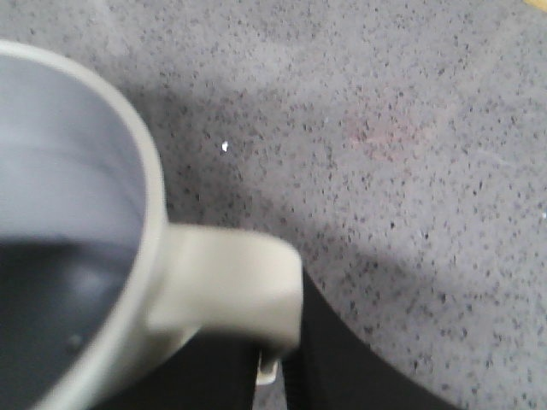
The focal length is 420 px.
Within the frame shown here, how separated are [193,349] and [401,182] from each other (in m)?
0.15

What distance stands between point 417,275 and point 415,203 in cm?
3.3

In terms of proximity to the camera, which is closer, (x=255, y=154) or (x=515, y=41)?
(x=255, y=154)

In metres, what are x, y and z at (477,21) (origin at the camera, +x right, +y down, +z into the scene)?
(0.121, -0.101, 0.248)

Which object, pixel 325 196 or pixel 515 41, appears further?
pixel 515 41

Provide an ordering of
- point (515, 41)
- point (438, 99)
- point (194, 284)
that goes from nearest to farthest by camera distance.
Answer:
point (194, 284) < point (438, 99) < point (515, 41)

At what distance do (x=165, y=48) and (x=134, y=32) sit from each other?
1.8 centimetres

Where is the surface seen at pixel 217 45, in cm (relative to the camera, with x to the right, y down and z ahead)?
(-2.7, -7.7, 21.8)

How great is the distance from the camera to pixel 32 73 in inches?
3.95

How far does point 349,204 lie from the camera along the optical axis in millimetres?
189

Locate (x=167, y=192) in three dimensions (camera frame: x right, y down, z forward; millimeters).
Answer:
(-45, -1, 185)

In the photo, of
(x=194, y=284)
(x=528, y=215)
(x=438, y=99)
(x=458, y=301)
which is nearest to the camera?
(x=194, y=284)

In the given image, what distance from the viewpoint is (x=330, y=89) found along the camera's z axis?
216 millimetres

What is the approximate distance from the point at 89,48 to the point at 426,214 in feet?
0.59

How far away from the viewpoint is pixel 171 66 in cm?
21.0

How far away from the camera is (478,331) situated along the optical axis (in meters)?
0.17

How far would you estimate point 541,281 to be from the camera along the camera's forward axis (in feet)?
0.59

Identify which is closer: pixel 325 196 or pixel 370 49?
pixel 325 196

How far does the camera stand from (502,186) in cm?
19.9

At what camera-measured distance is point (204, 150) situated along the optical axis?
19.4 centimetres

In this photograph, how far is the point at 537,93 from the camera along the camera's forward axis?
0.23 m

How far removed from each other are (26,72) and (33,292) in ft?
0.32
